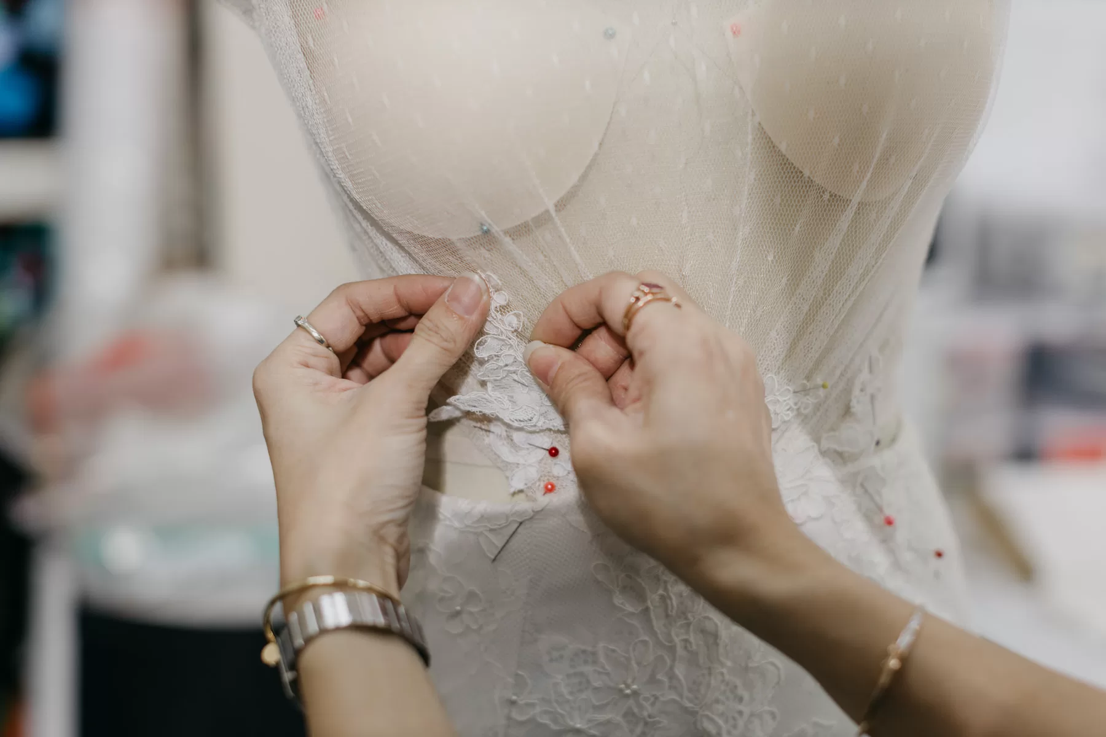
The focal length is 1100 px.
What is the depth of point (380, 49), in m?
0.45
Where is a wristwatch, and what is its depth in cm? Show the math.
Position in the image: (340, 619)
Endpoints: (262, 654), (406, 610)
Span in the image = √((406 - 262)² + (654 - 610)²) = 151 px
Actual span ≈ 5.7 cm
Depth = focal length × actual span / span in the image = 1100 × 5.7 / 151 = 41.5 cm
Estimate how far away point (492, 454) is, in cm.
48.3
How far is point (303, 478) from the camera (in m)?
0.45
